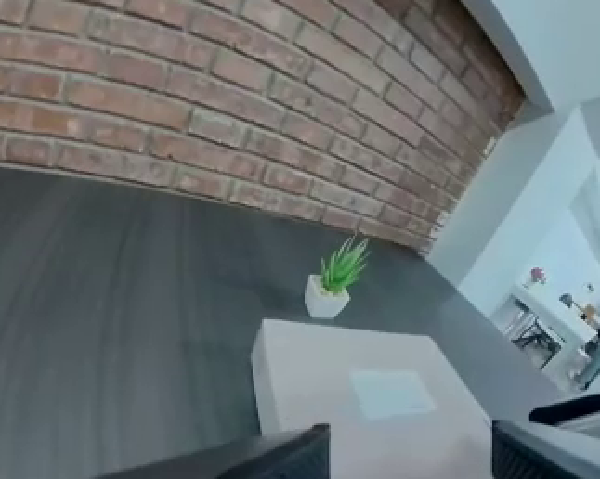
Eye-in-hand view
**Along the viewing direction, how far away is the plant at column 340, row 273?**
0.393 m

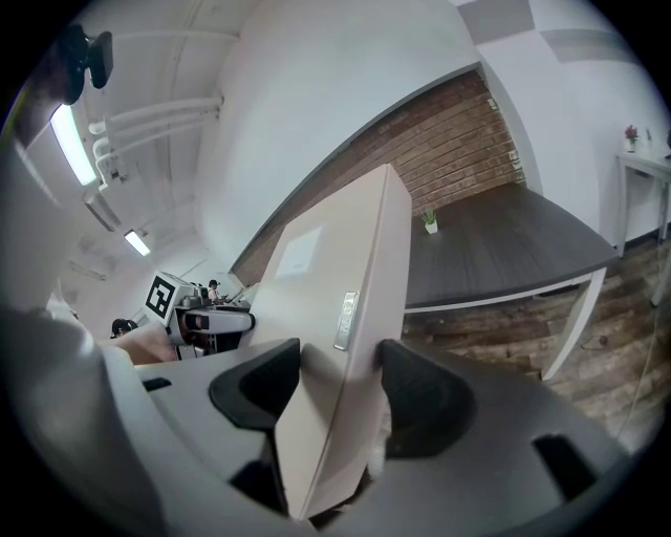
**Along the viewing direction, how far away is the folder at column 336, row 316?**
0.098 m

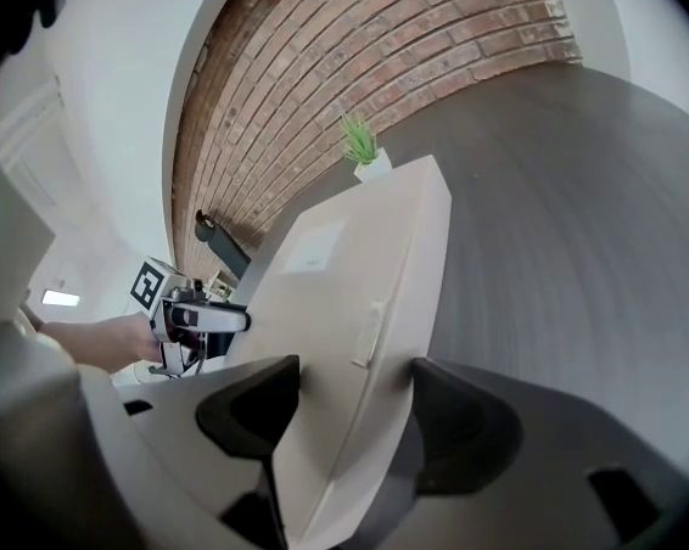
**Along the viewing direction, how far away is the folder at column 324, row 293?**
0.119 m

